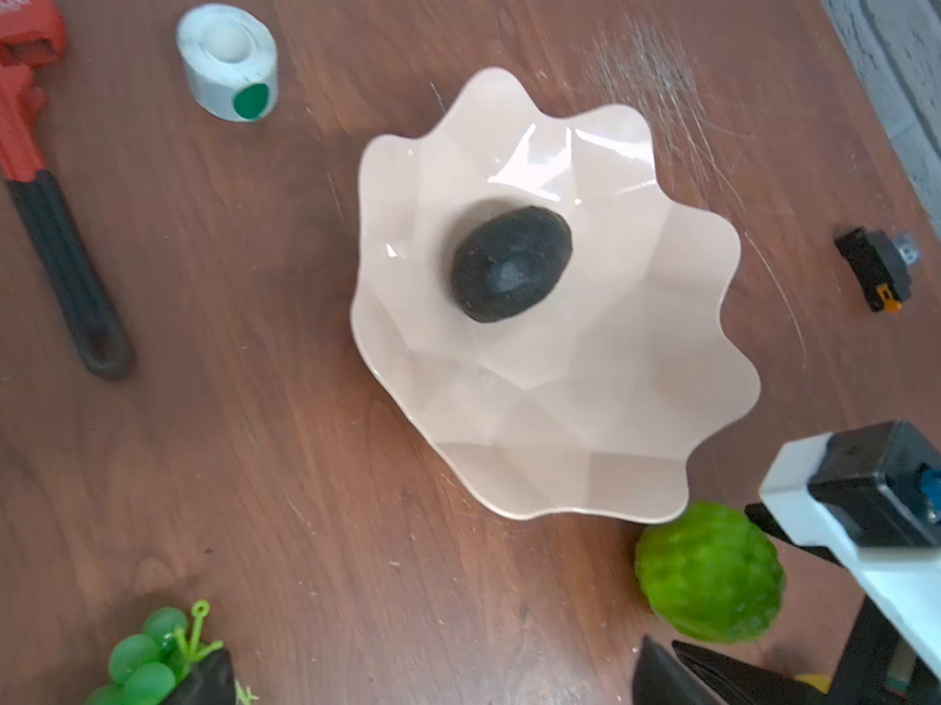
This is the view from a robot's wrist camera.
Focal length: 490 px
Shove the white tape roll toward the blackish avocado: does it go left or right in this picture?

right

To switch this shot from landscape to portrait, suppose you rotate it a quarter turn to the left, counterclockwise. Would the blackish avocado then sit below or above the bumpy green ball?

below

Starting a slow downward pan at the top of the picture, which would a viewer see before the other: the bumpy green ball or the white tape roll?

the white tape roll

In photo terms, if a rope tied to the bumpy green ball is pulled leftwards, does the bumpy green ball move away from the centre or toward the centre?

toward the centre

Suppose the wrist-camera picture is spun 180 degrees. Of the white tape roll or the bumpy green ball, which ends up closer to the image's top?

the bumpy green ball

